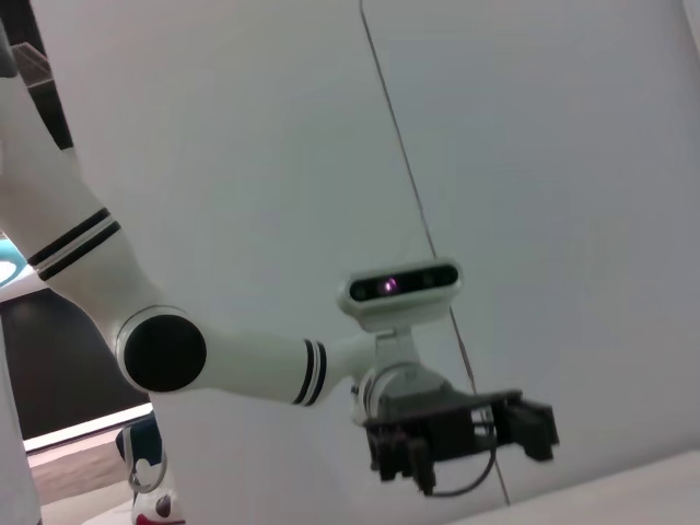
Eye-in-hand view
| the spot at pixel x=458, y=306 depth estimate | 88 cm |
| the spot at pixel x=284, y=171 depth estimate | 86 cm |
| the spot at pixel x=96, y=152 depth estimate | 84 cm |
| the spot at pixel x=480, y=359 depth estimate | 88 cm |
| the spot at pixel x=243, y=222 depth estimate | 86 cm |
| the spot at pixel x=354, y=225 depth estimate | 87 cm |
